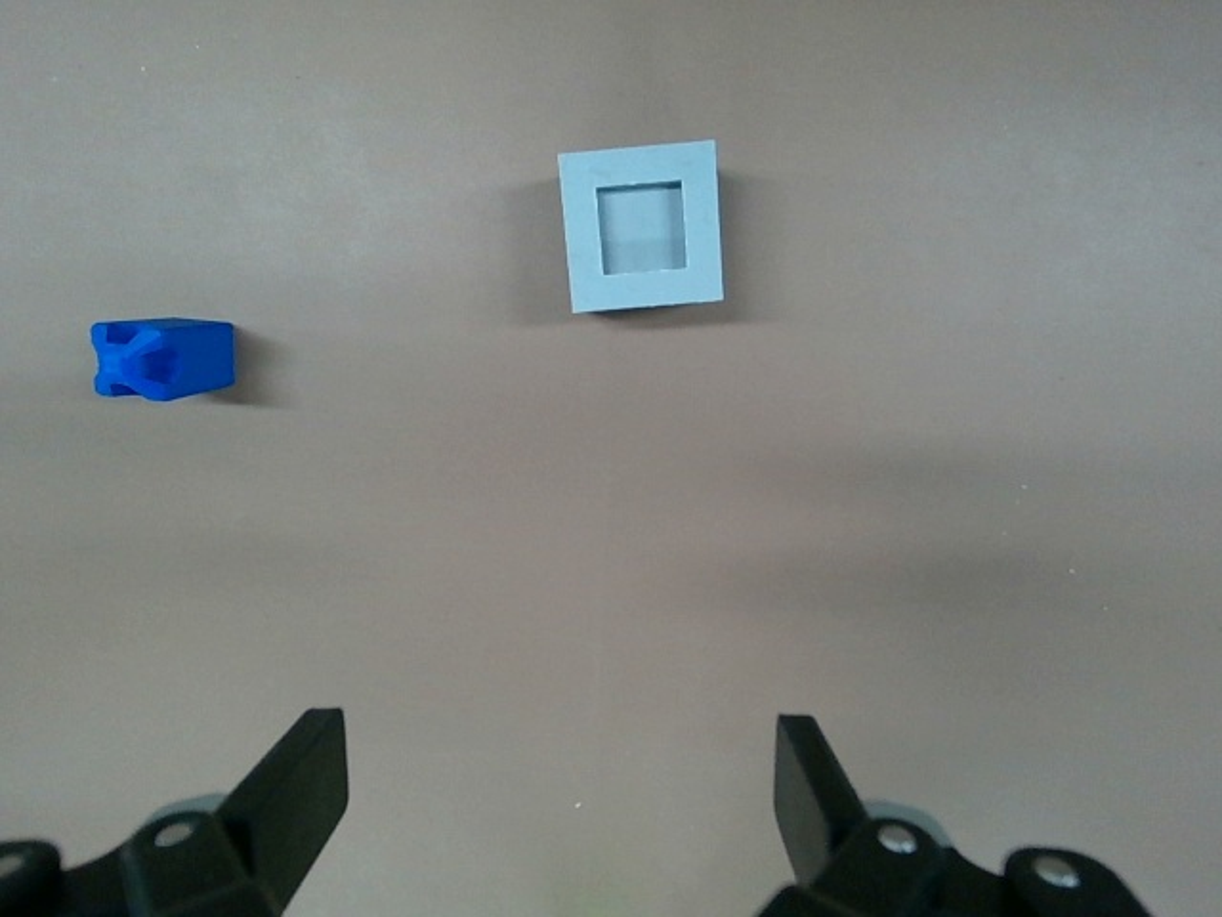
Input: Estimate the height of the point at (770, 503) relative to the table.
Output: about 0.0 cm
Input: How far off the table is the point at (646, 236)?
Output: about 6.8 cm
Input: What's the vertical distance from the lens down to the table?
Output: about 52.7 cm
